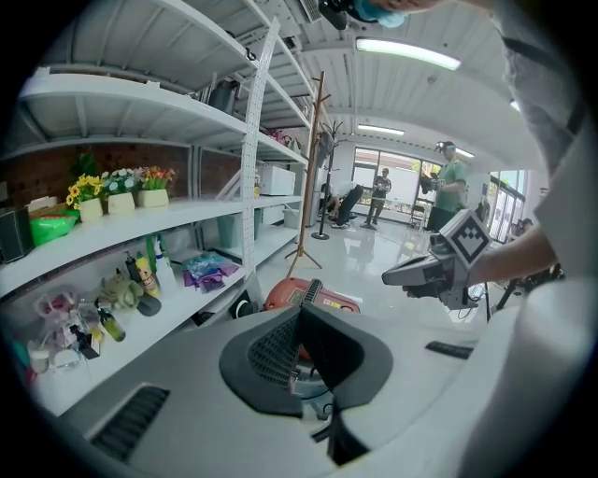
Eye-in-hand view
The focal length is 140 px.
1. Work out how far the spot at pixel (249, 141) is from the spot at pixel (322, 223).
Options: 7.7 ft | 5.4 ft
5.4 ft
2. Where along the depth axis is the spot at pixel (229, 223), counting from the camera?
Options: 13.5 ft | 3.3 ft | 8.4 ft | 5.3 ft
3.3 ft
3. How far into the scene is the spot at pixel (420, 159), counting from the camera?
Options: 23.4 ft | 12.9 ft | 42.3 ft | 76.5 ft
12.9 ft
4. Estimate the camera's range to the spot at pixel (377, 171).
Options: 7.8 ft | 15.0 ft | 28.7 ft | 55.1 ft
15.0 ft
